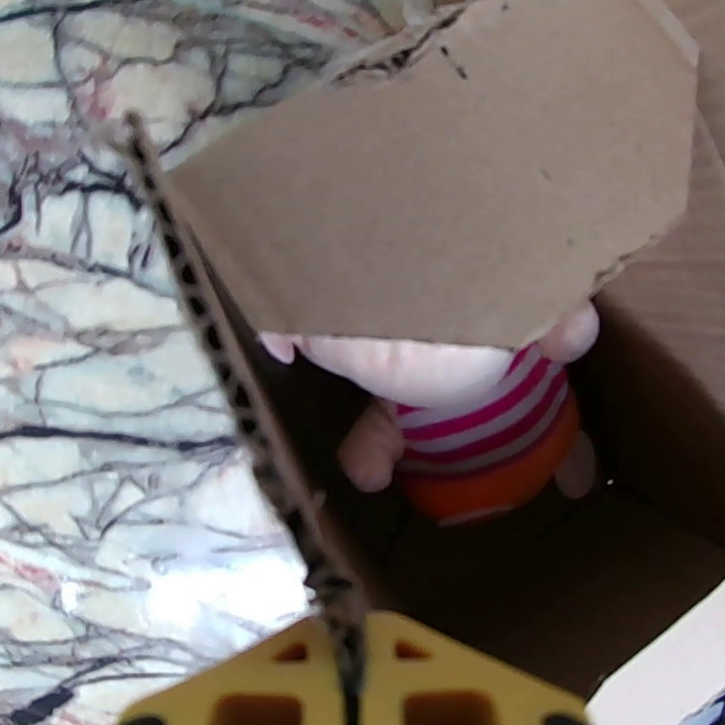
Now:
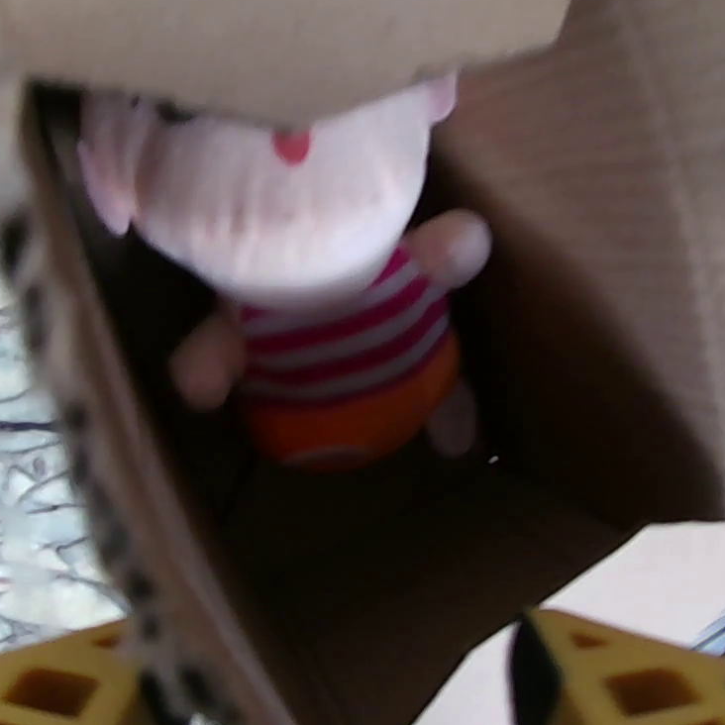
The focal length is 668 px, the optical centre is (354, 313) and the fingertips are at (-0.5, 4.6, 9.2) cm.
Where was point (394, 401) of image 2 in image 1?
[529, 465]
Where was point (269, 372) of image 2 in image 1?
[423, 454]
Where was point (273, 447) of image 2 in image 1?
[430, 512]
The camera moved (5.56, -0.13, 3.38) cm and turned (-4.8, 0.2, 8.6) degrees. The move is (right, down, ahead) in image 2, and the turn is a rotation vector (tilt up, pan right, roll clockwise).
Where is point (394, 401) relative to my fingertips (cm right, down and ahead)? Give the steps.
Match in image 1: (529, 465)
Lens distortion: small
With the camera's turn undone = (529, 465) rotated by (4.8, -0.2, -8.6) degrees = (540, 380)
Parallax in x = 540 - 394 = 146 px
Pixels from centre = 540 - 354 = 186 px
Depth = (focal length · move right - pixels from centre · move ahead) / parallax = (668 · 5.56 - 186 · 3.38) / 146 = (3714.08 - 628.68) / 146 = 3085.4 / 146 = 21.1 cm
Right of the camera = (x - centre x) · depth / focal length = (394 - 354) · 21.1 / 668 = 1.3 cm
Down from the camera = (y - centre y) · depth / focal length = (401 - 313) · 21.1 / 668 = 2.8 cm
Offset = (right, down, depth) - fingertips = (1.3, 2.8, 21.1) - (-0.5, 4.6, 9.2) = (1.8, -1.8, 11.9) cm
Would the fingertips close on that exact spot? no
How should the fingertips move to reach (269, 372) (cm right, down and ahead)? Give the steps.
Match in image 1: (423, 454)
Lens distortion: small
With the camera's turn undone = (423, 454) rotated by (4.8, -0.2, -8.6) degrees = (436, 385)
Parallax in x = 436 - 269 = 167 px
Pixels from centre = 436 - 354 = 82 px
Depth = (focal length · move right - pixels from centre · move ahead) / parallax = (668 · 5.56 - 82 · 3.38) / 167 = (3714.08 - 277.16) / 167 = 3436.92 / 167 = 20.6 cm
Right of the camera = (x - centre x) · depth / focal length = (269 - 354) · 20.6 / 668 = -2.6 cm
Down from the camera = (y - centre y) · depth / focal length = (372 - 313) · 20.6 / 668 = 1.8 cm
Offset = (right, down, depth) - fingertips = (-2.6, 1.8, 20.6) - (-0.5, 4.6, 9.2) = (-2.1, -2.8, 11.4) cm
Would the fingertips close on that exact spot? no
